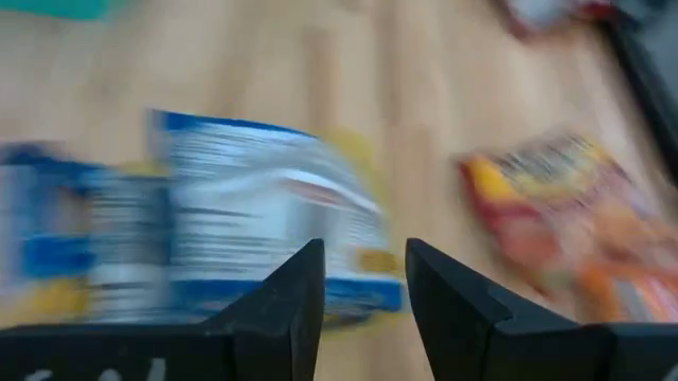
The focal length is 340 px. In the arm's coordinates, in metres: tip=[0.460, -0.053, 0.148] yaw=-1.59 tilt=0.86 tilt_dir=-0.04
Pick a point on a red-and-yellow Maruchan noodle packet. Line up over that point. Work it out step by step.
Red-and-yellow Maruchan noodle packet: pixel (552, 188)
Where the gripper would land: (343, 322)
Gap right in the image ≈ 0.167 m
Gap up in the image ≈ 0.099 m
Image right, in the arm's axes = (cos(yaw), sin(yaw)) = (cos(-1.59), sin(-1.59)) = (-0.019, -1.000)
Image up, in the arm's axes = (-sin(yaw), cos(yaw)) = (1.000, -0.019)
Move = gap right × image right + gap up × image up = 0.167 × (-0.019, -1.000) + 0.099 × (1.000, -0.019) = (0.096, -0.169) m
New position = tip + move = (0.460, -0.053) + (0.096, -0.169) = (0.556, -0.222) m
Distance to move = √(0.096² + (-0.169)²) = 0.194 m
Lined up before moving (within 0.02 m)? 0.194 ≥ 0.02, so no
